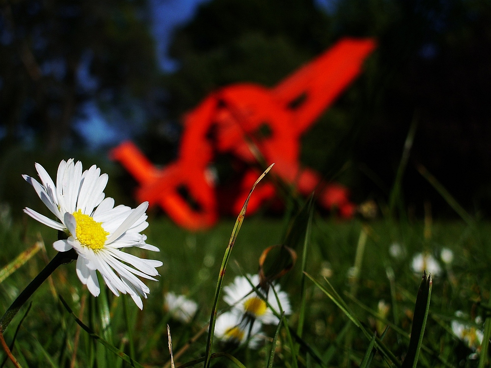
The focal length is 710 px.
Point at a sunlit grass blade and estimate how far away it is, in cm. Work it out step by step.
Pixel: (303, 270)
Edges: (299, 335), (311, 196)
Size in pixels = √((311 − 299)² + (335 − 196)²) = 140 px
True size ≈ 2.6 cm
Depth = focal length × true size / size in pixels = 710 × 2.6 / 140 = 13.2 cm
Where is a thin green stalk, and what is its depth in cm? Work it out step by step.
Pixel: (128, 329)
Edges: (123, 298), (133, 358)
Size in pixels = √((133 − 123)² + (358 − 298)²) = 61 px
True size ≈ 1.1 cm
Depth = focal length × true size / size in pixels = 710 × 1.1 / 61 = 12.8 cm
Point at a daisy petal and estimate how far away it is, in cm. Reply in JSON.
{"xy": [128, 222], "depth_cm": 9.9}
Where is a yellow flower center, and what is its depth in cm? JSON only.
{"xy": [90, 231], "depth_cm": 10.3}
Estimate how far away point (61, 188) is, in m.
0.104
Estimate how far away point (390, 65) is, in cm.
11.7
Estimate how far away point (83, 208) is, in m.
0.107
